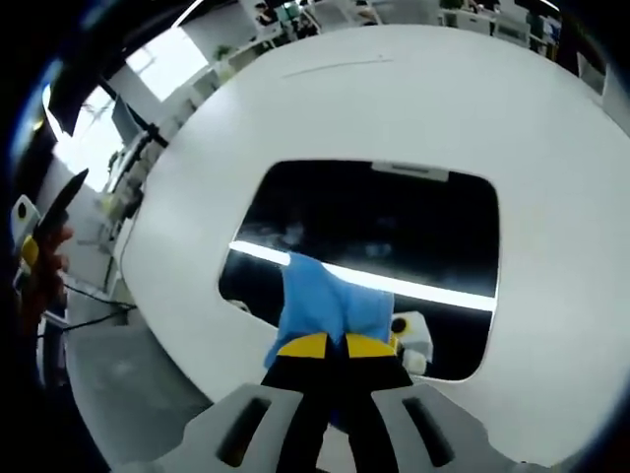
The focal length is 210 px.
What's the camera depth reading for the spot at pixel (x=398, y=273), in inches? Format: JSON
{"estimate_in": 5.2}
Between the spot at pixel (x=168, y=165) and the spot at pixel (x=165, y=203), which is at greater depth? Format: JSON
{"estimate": "spot at pixel (x=168, y=165)"}
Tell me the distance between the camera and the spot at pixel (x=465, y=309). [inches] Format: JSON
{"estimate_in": 4.2}
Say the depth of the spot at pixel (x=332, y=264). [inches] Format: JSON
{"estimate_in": 5.9}
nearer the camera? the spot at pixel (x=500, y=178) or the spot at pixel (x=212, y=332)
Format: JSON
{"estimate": "spot at pixel (x=500, y=178)"}
